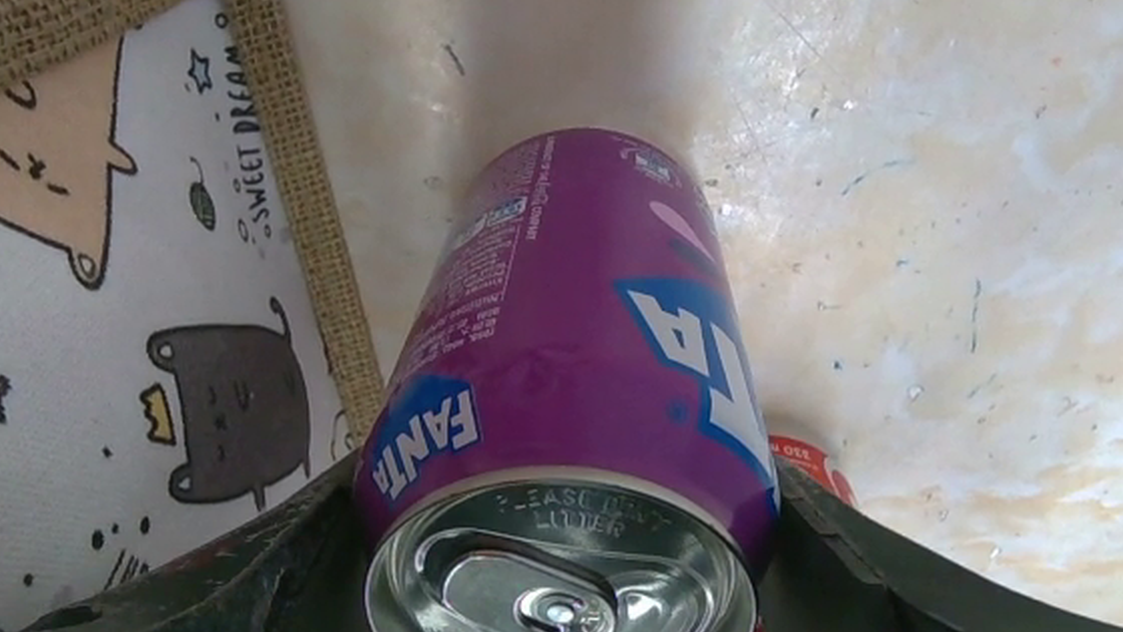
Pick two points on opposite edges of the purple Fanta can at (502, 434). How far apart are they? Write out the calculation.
Actual size ~ 5.7 cm
Edge pixels: (363, 449), (756, 409)
Size in pixels = sqrt((756 - 363)**2 + (449 - 409)**2) = 395 px
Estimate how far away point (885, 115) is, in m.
0.183
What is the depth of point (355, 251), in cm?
20.3
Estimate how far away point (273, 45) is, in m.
0.172
